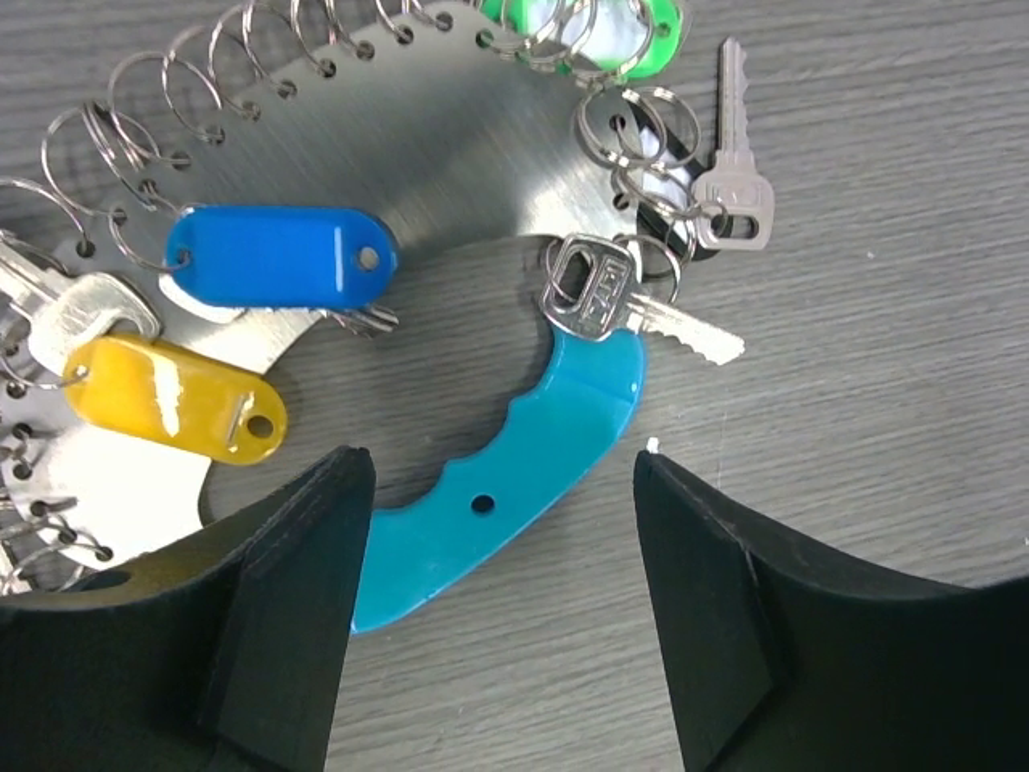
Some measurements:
With y measured upward from the image's bottom edge, which of the yellow tag at pixel [177, 399] or the green tag at pixel [587, 24] comes first when sorting by y ascending?
Answer: The yellow tag.
Pulling a blind down over this picture from the top, which disappears first: the green tag at pixel [587, 24] or the yellow tag at pixel [177, 399]?
Answer: The green tag.
Suppose the image is rotated so its right edge becomes the top edge. Would the green tag at pixel [587, 24] be below or above the yellow tag at pixel [177, 399]?
Answer: Above.
If the blue tag at pixel [282, 258] were knocked straight sideways toward the farther of the photo's left and right edges, which edge would it head for, left or right?
Answer: Right.
Reading the image from its left edge, does the yellow tag at pixel [177, 399] come later than the green tag at pixel [587, 24]?
Answer: No.
Moving the blue tag at pixel [282, 258] which way, right or left, would make it more off-centre in the picture?
Answer: Left.
